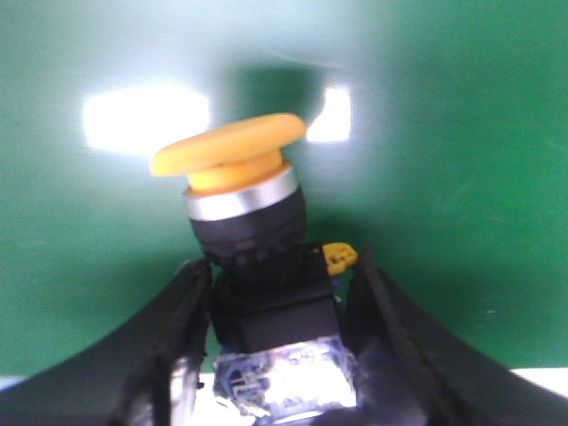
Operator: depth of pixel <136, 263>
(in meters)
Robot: Looks like 0.162 m.
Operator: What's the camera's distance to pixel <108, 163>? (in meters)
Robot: 0.151 m from the camera.
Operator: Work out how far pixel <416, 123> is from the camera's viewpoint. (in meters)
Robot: Maybe 0.151 m.
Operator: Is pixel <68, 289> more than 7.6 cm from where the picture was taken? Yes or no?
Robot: yes
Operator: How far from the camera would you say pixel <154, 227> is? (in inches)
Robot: Roughly 6.2 in.
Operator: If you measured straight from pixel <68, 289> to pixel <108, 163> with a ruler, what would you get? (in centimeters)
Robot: approx 5.1 cm
